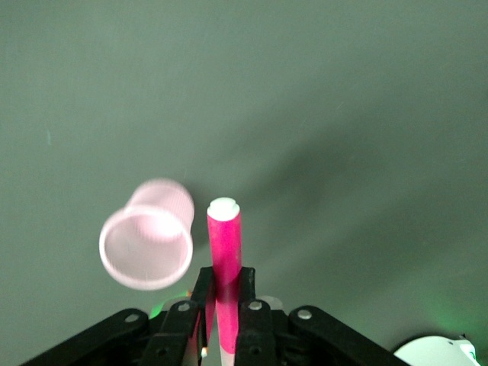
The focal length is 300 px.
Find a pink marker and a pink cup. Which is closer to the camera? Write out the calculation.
Pink marker: at (224, 211), depth ≈ 13.5 cm
Pink cup: at (146, 244), depth ≈ 37.1 cm
Depths: 13.5 < 37.1
Closer: pink marker
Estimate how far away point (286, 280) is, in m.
0.44
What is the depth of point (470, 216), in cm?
43.5
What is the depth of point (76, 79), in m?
0.32
